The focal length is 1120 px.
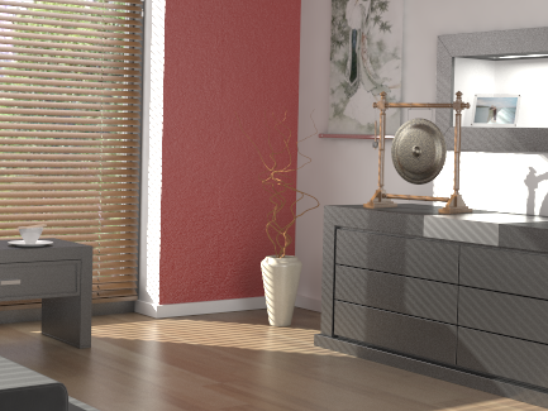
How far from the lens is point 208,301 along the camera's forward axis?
18.6 feet

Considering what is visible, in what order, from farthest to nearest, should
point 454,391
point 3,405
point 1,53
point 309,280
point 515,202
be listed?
point 309,280 → point 1,53 → point 515,202 → point 454,391 → point 3,405

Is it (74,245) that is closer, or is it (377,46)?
(74,245)

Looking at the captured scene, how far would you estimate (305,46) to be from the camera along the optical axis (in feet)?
19.3

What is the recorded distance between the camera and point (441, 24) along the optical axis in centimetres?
500

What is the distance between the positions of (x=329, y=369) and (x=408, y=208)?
818 millimetres

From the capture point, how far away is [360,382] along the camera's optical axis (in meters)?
4.14

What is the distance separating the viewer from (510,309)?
391 centimetres

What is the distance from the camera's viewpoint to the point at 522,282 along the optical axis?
3860 mm

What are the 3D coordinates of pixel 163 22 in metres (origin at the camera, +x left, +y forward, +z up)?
(0.53, 5.47, 0.89)

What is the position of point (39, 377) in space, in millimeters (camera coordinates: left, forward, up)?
(553, 2754, -408)

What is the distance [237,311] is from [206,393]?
182 cm

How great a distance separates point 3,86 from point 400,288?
2109 millimetres

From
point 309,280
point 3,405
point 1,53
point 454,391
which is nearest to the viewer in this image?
point 3,405

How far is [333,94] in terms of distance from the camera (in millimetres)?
5648

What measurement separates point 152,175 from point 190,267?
494 mm

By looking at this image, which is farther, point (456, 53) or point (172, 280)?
point (172, 280)

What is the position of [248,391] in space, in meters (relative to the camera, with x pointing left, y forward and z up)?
(0.09, 3.99, -0.65)

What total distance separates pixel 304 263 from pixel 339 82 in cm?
99

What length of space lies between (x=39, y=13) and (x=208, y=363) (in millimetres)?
1922

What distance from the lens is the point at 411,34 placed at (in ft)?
16.9

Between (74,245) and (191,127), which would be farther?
(191,127)

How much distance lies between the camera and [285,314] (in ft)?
17.5
